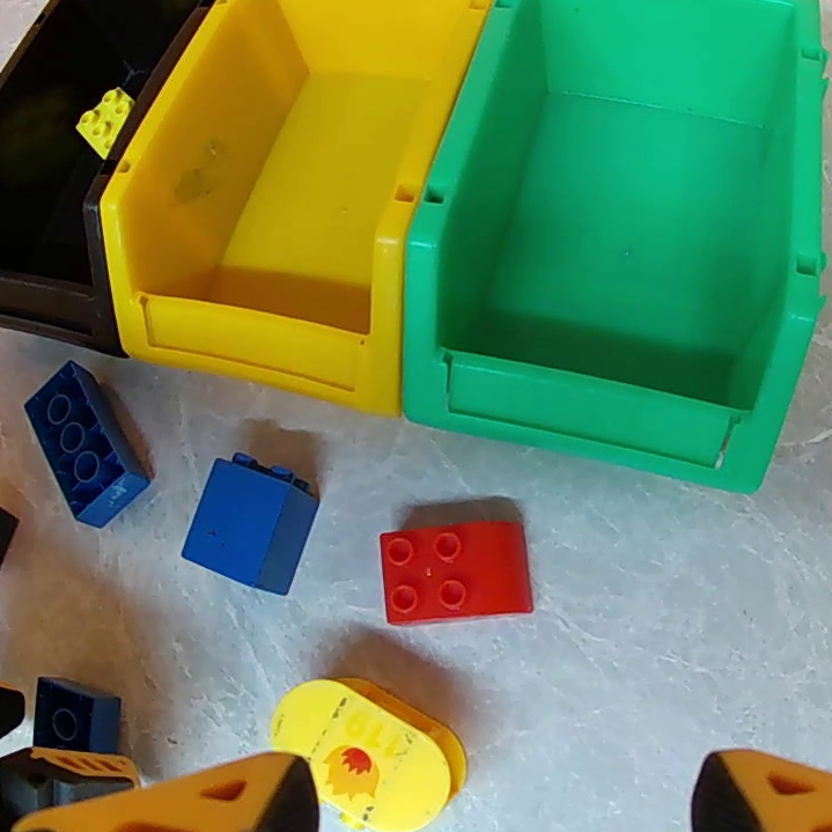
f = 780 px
- Is the red lego near <464, 569> more likely than the green container near <613, 249> to fit entirely within the robot hand?
= yes
- If a slot were cut just big enough for the red lego near <464, 569> to pass through lying flat, could the green container near <613, 249> also pass through it?
= no
